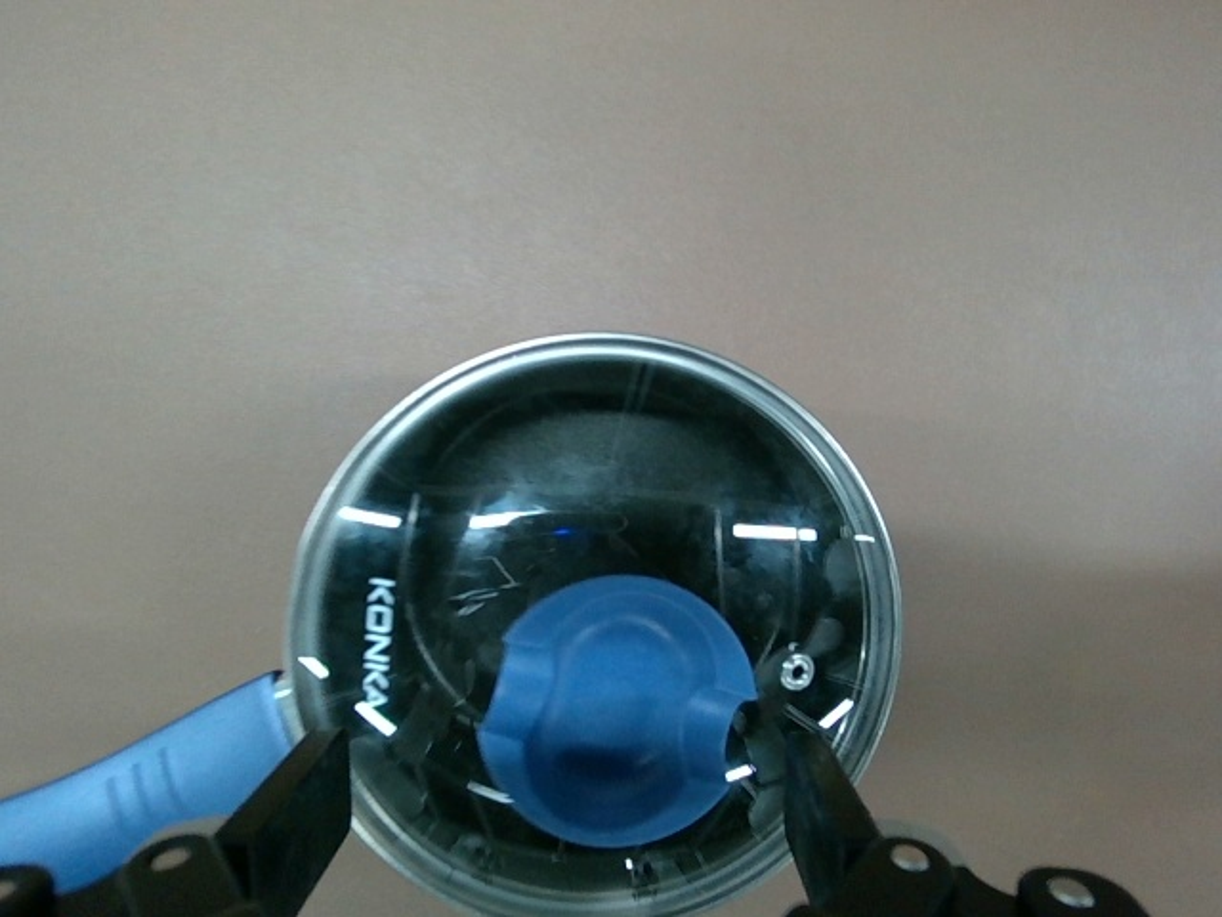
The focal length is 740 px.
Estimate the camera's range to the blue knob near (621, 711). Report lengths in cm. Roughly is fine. Roughly 16 cm from the viewpoint.
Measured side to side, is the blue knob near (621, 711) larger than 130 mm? no
